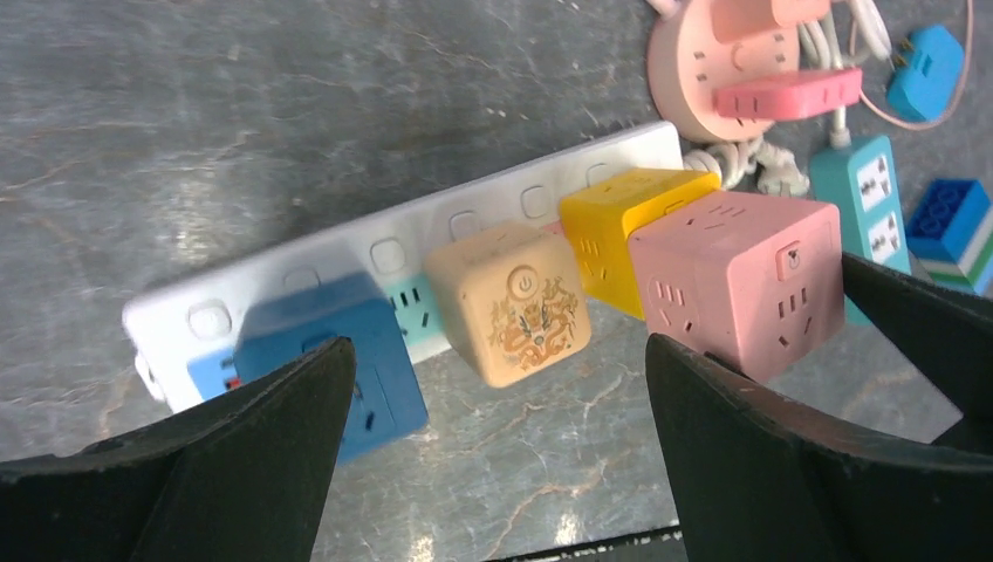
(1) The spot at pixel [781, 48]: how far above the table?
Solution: Measured up from the table, the spot at pixel [781, 48] is at 3.1 centimetres.
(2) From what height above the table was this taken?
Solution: The lens's height over the table is 27.9 centimetres.
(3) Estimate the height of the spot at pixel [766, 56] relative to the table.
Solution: Relative to the table, the height of the spot at pixel [766, 56] is 3.1 centimetres.
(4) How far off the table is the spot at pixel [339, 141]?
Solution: Relative to the table, the height of the spot at pixel [339, 141] is 0.0 centimetres.
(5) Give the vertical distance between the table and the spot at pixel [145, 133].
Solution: Relative to the table, the height of the spot at pixel [145, 133] is 0.0 centimetres.
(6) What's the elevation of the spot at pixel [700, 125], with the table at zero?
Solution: The spot at pixel [700, 125] is 2.5 centimetres above the table.
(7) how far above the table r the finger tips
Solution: To bring its tips level with the table, the hand must descend 14.7 centimetres.
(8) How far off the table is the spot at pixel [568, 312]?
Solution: Measured up from the table, the spot at pixel [568, 312] is at 9.0 centimetres.
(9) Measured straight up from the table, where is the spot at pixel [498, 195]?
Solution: The spot at pixel [498, 195] is 3.4 centimetres above the table.
